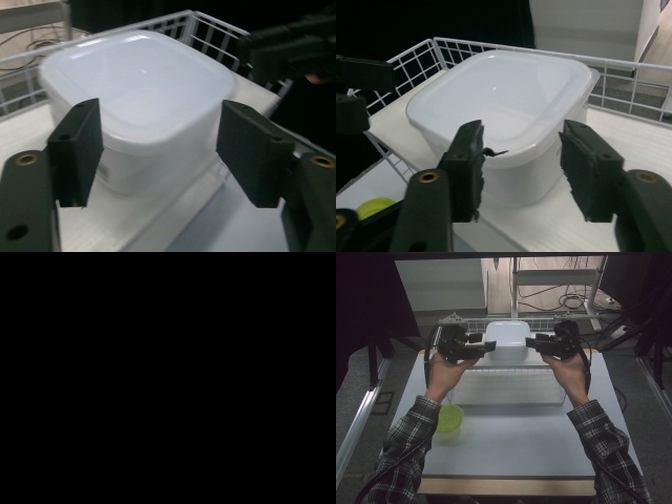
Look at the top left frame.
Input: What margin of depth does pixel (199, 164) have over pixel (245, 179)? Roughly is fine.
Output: The gap is 11 cm.
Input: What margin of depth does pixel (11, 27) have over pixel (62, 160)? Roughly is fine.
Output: The gap is 121 cm.
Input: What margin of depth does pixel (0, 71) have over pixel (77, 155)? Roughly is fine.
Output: The gap is 140 cm.
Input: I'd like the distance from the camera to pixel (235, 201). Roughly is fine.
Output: About 42 cm from the camera.
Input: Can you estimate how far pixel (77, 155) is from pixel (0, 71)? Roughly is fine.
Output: 181 cm
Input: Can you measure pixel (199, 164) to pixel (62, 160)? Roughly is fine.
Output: About 14 cm apart.
